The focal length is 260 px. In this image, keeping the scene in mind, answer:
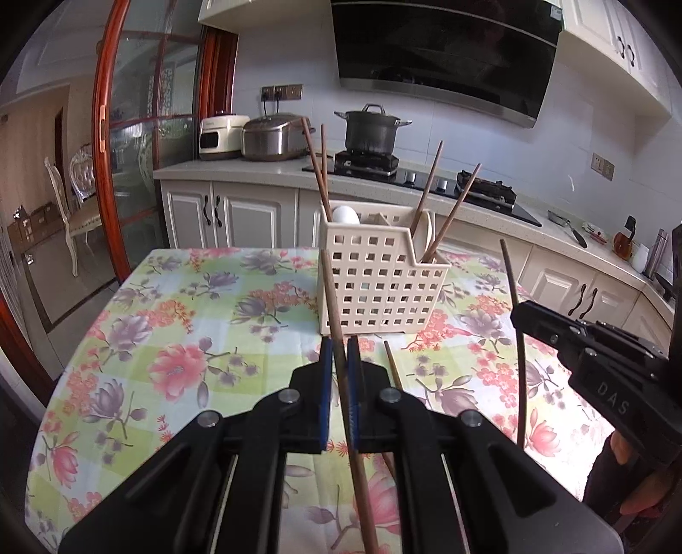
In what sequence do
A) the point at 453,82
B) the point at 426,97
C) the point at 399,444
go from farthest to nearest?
1. the point at 426,97
2. the point at 453,82
3. the point at 399,444

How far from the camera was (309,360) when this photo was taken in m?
0.287

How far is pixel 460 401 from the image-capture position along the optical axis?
0.248 meters

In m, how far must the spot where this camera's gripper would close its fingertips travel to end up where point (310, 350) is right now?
0.180

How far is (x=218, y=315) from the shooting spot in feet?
1.083

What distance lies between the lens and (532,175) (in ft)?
3.100

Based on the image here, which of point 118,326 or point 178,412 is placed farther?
point 118,326

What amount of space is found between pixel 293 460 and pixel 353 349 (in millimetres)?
154

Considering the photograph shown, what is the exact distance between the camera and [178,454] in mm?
51

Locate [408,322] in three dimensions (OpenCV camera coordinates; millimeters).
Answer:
(88, 54, 327)

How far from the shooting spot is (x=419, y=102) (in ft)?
3.196

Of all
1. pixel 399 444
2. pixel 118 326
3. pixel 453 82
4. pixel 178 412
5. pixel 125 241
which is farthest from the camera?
pixel 125 241

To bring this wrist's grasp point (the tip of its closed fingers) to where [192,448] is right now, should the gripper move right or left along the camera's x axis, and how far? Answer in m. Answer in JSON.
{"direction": "left", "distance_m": 0.041}

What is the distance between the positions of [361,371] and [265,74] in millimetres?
1612

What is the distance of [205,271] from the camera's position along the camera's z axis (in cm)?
41.8

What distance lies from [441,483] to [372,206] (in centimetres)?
30.3

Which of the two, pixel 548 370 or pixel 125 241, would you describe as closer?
pixel 548 370

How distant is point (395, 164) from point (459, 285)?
67.0cm

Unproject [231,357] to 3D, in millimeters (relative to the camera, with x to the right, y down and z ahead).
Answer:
(-124, 88, 275)

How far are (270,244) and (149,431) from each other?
80.7 centimetres

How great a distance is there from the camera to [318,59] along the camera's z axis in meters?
0.987

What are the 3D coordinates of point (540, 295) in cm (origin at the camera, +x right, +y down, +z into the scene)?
(65.2, 4.9, 67.3)

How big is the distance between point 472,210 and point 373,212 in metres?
0.446

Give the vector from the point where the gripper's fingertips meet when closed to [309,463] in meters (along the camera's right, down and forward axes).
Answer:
(-0.026, 0.121, 0.055)

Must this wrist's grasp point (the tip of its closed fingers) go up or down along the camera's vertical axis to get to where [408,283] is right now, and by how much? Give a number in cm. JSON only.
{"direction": "up", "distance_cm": 3.2}

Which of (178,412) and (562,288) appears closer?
(178,412)

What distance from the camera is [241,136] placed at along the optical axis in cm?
96.4
